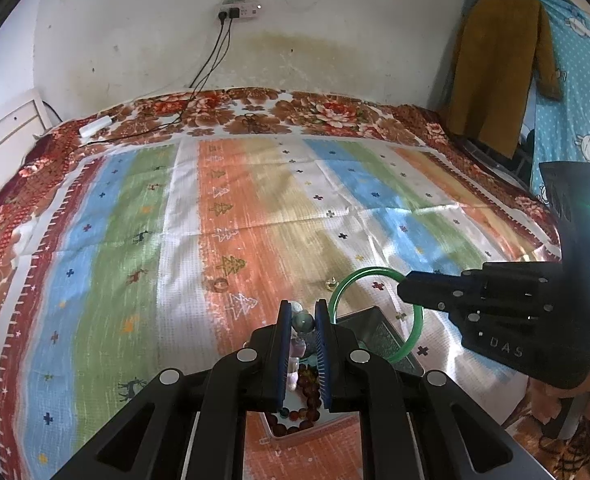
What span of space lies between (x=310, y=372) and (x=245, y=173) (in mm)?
436

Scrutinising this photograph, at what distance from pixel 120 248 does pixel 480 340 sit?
1.446 ft

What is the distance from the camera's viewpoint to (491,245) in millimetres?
467

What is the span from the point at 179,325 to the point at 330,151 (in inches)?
24.38

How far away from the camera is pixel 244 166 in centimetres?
56.1

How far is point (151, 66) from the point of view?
70.9 cm

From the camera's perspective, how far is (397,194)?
1.816 ft

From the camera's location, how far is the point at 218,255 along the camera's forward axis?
353 millimetres

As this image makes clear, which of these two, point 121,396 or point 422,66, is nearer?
point 121,396

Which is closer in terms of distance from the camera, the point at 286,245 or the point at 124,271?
the point at 124,271

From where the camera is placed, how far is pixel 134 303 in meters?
0.26

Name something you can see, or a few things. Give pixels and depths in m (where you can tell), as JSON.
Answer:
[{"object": "dark red bead bracelet", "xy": [298, 415]}, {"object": "bangle", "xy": [341, 291]}, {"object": "open jewelry box", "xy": [383, 337], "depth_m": 0.227}, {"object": "white power strip", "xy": [94, 126]}, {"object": "striped bedspread", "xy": [135, 244], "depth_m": 0.339}, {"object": "pale bead bracelet", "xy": [301, 323]}]

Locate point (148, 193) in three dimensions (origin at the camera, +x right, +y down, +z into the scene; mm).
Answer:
(-300, -97, 444)

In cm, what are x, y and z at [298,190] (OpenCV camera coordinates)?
(0.6, -10.1, 50.4)

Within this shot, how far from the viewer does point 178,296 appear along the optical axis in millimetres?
286

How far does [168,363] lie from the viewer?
21.7 cm

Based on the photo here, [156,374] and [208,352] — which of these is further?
[208,352]

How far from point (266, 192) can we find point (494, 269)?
0.42 meters
